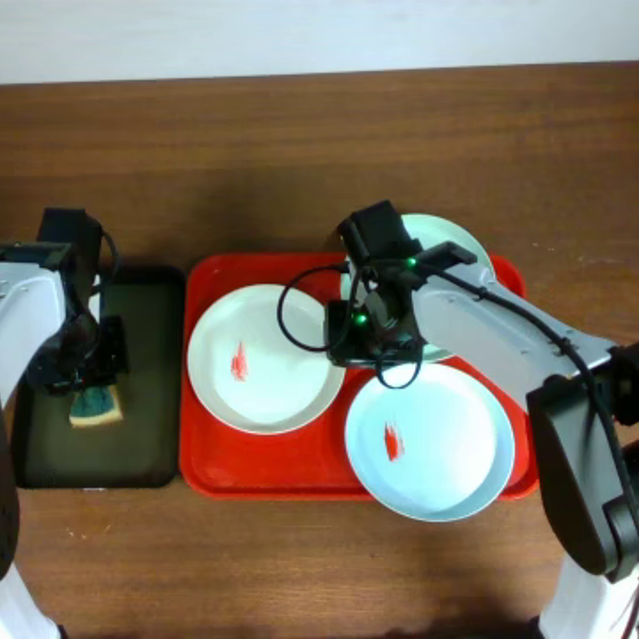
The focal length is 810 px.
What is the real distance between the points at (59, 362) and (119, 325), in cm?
8.1
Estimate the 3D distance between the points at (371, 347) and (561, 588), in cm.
29.1
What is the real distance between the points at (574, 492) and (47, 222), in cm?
50.7
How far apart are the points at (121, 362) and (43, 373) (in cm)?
7.8
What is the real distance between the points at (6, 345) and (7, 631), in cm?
20.8
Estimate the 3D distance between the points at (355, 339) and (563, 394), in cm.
36.1
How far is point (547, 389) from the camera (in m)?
0.49
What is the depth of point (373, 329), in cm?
79.9
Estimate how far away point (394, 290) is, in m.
0.69
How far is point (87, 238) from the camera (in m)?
0.77
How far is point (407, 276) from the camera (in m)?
0.67
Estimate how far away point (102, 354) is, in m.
0.82
